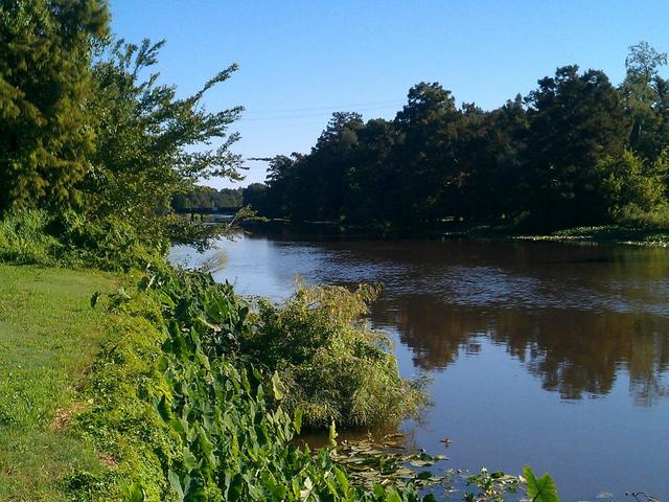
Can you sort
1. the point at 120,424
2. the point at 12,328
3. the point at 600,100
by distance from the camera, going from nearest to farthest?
1. the point at 120,424
2. the point at 12,328
3. the point at 600,100

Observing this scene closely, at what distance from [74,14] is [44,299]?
11574 mm

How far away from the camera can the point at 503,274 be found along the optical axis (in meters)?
30.6

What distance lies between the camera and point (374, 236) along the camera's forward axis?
5850 centimetres

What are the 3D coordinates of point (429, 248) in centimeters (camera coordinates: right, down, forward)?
(544, -15, 4534)

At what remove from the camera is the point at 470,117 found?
6725cm

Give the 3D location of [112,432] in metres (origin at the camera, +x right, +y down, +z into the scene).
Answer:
(-1.72, 1.40, 6.09)

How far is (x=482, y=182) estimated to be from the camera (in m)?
60.9

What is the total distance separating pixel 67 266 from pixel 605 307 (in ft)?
46.2

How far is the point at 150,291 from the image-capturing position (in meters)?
11.2

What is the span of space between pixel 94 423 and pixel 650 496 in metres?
6.06

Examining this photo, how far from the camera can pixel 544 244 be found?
46.4 meters

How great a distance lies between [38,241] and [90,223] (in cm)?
144

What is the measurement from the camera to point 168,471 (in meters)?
5.02

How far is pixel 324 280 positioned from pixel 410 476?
20309 millimetres

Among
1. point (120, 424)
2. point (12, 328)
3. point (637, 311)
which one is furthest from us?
point (637, 311)

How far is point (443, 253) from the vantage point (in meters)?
41.4

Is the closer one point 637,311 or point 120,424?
point 120,424

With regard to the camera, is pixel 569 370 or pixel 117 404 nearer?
pixel 117 404

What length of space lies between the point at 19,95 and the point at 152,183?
3981 mm

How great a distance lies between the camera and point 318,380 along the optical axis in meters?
10.8

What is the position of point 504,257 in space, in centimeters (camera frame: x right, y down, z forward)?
(819, 33, 3806)

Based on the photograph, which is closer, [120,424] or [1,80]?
[120,424]
